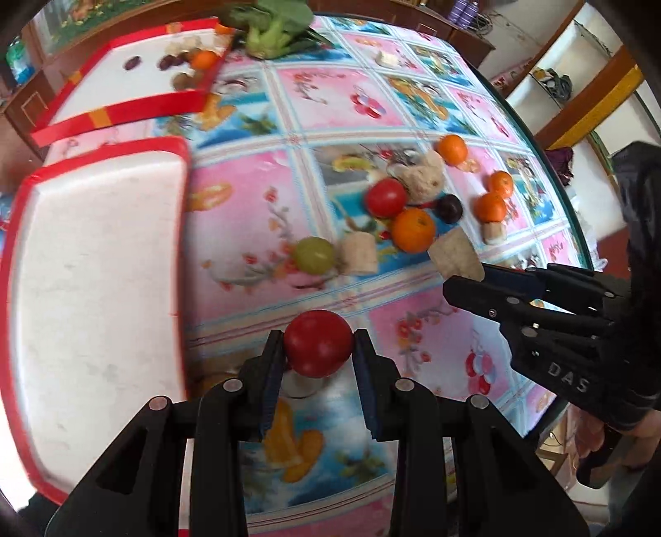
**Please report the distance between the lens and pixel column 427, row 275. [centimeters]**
About 19.7 centimeters from the camera.

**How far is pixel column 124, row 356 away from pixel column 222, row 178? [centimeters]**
Looks like 15.6 centimeters.

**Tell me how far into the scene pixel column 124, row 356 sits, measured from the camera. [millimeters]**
Close to 131 millimeters.

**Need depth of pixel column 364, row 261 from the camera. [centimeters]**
Roughly 16.5 centimeters from the viewpoint.

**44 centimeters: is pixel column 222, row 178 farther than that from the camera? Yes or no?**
no

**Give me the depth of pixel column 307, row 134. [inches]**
Somewhere near 8.4 inches.

